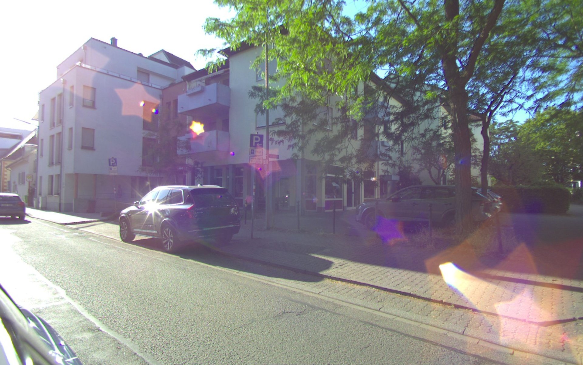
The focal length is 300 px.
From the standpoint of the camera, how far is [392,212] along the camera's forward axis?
10.3 metres

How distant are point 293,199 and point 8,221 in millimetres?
15636

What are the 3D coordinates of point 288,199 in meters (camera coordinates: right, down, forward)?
(0.08, 1.09, 18.43)

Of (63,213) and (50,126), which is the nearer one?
(63,213)

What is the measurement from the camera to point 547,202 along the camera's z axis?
19220 mm

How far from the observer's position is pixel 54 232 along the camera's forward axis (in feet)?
39.4

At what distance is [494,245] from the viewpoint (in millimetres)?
7037

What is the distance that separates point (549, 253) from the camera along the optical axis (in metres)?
7.18

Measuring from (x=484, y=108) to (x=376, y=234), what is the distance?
704 centimetres

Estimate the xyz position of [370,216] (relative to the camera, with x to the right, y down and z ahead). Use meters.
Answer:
(2.96, 1.21, 10.74)

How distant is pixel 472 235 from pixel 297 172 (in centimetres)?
1148

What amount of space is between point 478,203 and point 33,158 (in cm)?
3859

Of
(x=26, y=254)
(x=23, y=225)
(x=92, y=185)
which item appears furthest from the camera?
(x=92, y=185)

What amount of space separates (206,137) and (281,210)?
20.8 ft

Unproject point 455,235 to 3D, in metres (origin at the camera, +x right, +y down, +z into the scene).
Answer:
(5.06, 1.57, 9.09)

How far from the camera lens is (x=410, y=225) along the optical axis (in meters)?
9.96

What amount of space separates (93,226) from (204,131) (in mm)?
7788

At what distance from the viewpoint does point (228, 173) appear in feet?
61.1

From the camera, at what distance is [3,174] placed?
45048 mm

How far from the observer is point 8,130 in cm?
6959

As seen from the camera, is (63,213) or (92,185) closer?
(63,213)

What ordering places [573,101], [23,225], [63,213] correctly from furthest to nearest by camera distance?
1. [63,213]
2. [573,101]
3. [23,225]

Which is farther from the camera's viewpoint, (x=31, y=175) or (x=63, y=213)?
(x=31, y=175)
